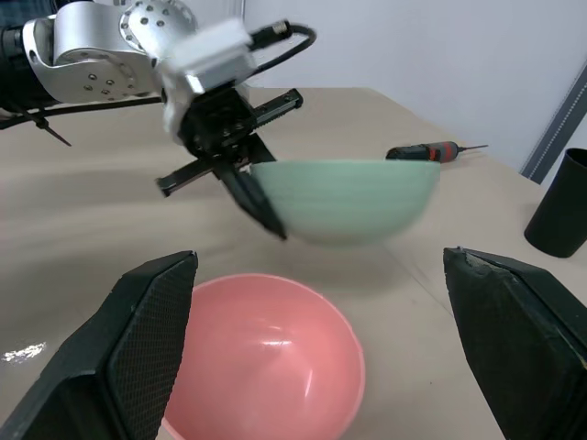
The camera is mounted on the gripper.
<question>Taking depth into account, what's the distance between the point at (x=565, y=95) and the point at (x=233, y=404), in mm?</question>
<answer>973</answer>
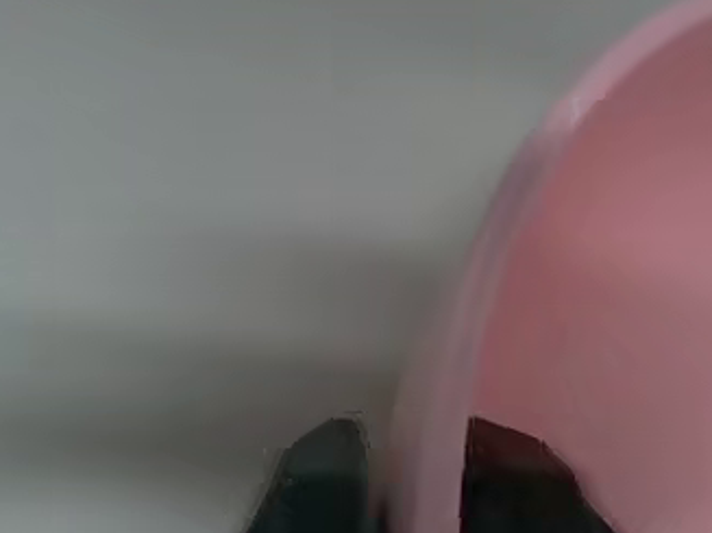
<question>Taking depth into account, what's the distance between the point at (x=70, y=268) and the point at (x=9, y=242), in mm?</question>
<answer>9</answer>
